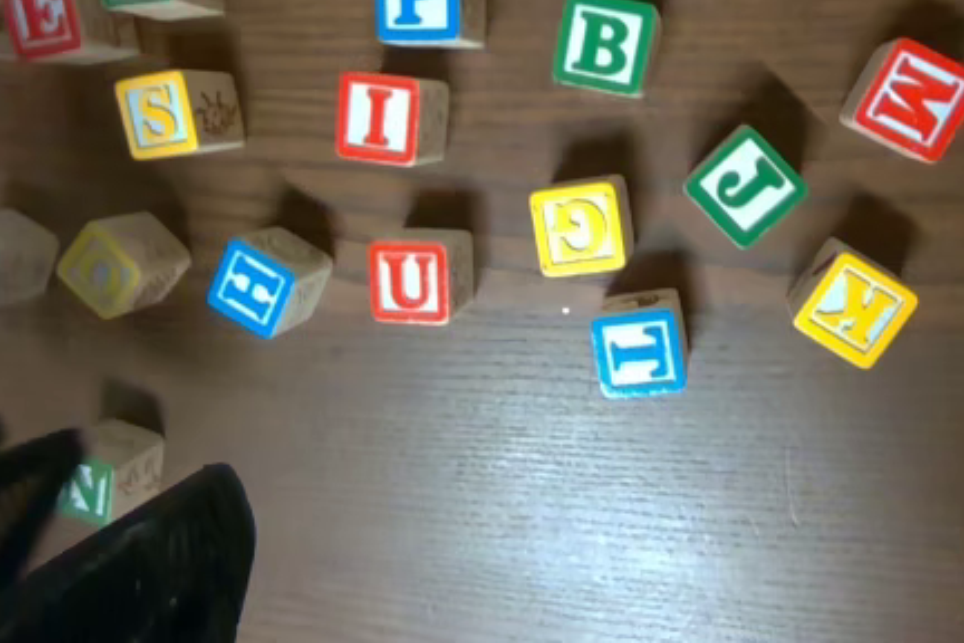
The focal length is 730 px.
Question: If the yellow block at [858, 309] is tapped gently on its left side as the camera sees it, so it shifts a bit, are the green-faced cube at [610, 32] and the yellow block at [858, 309] closer together or further apart afterwards?
Answer: Further apart.

Question: If I drag the green-faced cube at [610, 32] straight away from the yellow block at [858, 309], which way does it move in the image, left or right?
Answer: Left.

Question: Using the usual image convention with the origin at the top-left corner, which has a greater row index: the green-faced cube at [610, 32] or the yellow block at [858, 309]?
Answer: The yellow block.

